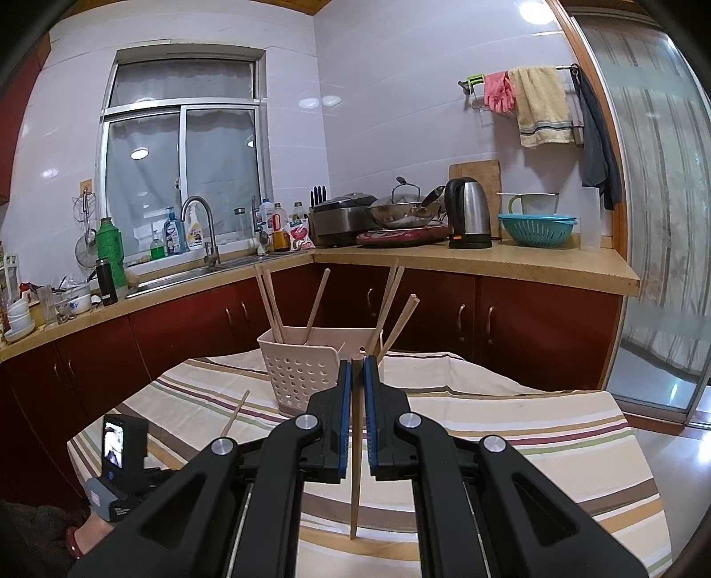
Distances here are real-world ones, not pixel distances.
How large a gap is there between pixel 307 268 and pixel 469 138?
0.95 meters

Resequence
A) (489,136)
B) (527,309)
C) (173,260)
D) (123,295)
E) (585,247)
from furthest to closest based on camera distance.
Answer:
(173,260) → (489,136) → (123,295) → (585,247) → (527,309)

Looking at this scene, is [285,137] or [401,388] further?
[285,137]

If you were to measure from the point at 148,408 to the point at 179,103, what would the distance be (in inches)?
66.10

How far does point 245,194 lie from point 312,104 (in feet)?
2.76

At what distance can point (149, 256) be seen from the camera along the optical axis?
114.2cm

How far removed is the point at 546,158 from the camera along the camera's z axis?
0.79 meters

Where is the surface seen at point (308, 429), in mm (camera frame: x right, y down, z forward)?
(-15, 39, 75)

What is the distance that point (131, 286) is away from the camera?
0.96m

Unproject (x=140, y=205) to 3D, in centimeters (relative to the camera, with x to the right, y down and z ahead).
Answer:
(-126.8, -55.2, 115.5)

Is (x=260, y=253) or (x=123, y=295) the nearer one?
(x=123, y=295)

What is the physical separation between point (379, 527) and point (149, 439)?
16.58 inches

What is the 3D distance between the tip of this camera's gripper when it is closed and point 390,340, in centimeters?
19.5

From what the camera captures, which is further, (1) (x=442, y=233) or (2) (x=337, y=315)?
(2) (x=337, y=315)

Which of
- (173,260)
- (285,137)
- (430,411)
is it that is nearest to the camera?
(430,411)

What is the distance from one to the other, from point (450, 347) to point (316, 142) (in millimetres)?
1661

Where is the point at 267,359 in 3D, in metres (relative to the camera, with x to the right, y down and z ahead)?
(-0.137, 0.092, 0.399)

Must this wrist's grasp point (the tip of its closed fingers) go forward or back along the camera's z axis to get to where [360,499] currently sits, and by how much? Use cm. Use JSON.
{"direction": "forward", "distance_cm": 13.0}

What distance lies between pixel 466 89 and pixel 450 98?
12.3 centimetres

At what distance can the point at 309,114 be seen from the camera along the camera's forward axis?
160.2cm

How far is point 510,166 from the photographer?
921mm

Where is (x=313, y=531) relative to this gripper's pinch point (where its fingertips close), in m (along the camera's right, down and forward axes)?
(-0.048, 0.219, 0.088)

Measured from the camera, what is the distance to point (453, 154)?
1103 millimetres

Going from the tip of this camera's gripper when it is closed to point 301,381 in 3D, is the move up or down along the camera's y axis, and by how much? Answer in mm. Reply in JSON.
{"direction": "down", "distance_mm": 85}

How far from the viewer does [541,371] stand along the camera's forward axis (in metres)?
0.55

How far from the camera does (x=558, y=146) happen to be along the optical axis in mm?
726

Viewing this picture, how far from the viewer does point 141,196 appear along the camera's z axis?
114.7 cm
